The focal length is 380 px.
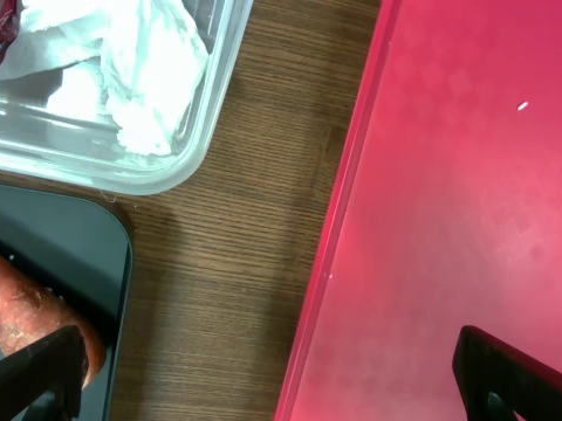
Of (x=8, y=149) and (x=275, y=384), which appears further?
(x=275, y=384)

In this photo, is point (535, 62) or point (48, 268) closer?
point (48, 268)

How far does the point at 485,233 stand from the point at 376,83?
11.8cm

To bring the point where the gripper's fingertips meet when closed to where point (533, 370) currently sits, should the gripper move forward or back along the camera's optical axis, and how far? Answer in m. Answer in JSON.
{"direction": "back", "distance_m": 0.025}

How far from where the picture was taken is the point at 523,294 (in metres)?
0.26

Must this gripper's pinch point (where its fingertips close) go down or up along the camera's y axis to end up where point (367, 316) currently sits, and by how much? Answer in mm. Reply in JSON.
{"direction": "down", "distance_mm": 32}

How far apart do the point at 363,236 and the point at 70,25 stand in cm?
18.2

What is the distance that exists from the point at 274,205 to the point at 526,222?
0.538ft

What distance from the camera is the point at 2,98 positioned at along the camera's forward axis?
17.9cm

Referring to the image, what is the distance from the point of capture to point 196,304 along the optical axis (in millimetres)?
221

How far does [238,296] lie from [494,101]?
0.19 meters

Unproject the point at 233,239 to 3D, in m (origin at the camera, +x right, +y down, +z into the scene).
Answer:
(-0.027, 0.016, 0.218)

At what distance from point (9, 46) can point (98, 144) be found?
0.06 m

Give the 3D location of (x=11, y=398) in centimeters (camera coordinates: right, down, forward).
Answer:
(-5.0, 3.5, 6.8)

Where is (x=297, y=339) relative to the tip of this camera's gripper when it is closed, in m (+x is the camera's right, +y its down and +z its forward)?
(0.013, 0.046, 0.139)

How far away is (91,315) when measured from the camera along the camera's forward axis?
8.23 inches

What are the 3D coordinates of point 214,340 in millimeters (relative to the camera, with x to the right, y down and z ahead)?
(-40, 78, 227)

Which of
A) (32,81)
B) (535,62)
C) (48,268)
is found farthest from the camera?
(535,62)

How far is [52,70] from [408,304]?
23.7 cm

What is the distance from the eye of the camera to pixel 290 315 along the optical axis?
0.761 feet

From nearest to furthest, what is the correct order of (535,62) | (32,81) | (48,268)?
1. (32,81)
2. (48,268)
3. (535,62)

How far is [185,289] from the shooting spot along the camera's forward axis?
0.716 ft

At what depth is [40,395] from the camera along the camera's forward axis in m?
0.08

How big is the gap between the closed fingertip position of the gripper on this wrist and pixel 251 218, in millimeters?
126

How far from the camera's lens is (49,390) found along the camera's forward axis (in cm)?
8.0

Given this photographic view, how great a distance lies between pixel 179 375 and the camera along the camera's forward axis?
0.745 ft

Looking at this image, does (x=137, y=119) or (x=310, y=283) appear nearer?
(x=137, y=119)
